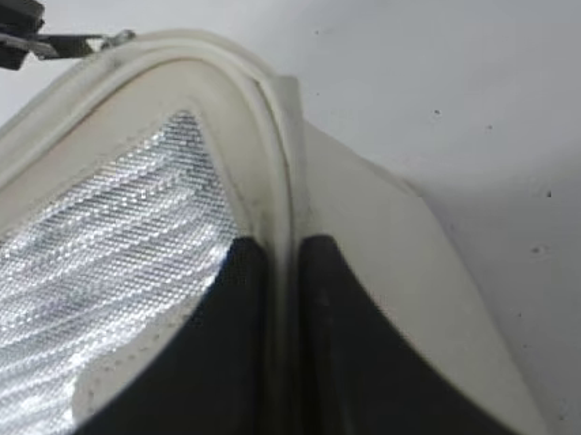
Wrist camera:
* **Distance (point (494, 110), point (279, 244)) (cm):** 17
* **estimated depth of point (310, 337) (cm):** 9
* **point (547, 205) camera depth (cm):** 24
* **point (310, 337) to point (547, 205) dist (cm):** 17
* **larger camera distance point (536, 12) or point (279, 244):** point (536, 12)
